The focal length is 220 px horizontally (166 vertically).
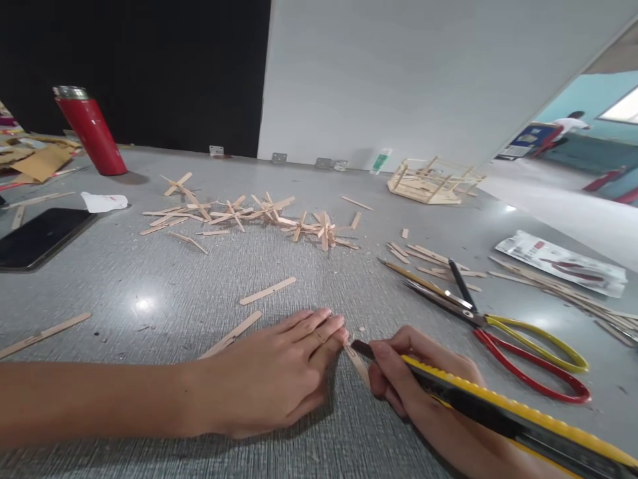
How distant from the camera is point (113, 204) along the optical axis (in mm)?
328

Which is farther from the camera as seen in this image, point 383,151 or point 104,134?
point 383,151

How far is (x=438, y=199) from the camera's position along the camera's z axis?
0.684 metres

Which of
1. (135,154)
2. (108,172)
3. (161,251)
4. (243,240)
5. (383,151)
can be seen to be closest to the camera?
(161,251)

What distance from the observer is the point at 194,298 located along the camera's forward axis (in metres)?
0.246

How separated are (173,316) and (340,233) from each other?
33.8cm

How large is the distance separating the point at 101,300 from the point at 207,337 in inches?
5.67

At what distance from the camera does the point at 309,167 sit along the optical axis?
0.755 m

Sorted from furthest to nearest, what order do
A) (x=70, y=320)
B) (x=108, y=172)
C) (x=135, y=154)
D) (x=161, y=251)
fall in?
(x=135, y=154)
(x=108, y=172)
(x=161, y=251)
(x=70, y=320)

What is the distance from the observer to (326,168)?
76.7cm

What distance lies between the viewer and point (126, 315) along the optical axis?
0.672 ft

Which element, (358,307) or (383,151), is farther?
(383,151)

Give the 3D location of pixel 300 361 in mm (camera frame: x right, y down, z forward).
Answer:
(-17, 139, 187)

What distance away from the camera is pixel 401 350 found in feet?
0.721

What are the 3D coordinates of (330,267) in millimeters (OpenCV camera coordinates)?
(15, 60, 359)

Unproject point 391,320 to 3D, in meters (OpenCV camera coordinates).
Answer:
(0.089, 0.138, 0.306)

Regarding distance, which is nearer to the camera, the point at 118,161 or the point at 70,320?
the point at 70,320

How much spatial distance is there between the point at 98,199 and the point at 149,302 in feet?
0.956

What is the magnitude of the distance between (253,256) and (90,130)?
48.7 centimetres

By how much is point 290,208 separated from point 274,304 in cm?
29.5

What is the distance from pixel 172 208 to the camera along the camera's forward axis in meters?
0.379

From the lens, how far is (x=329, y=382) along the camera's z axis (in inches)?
8.73

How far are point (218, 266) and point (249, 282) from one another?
5.9 cm
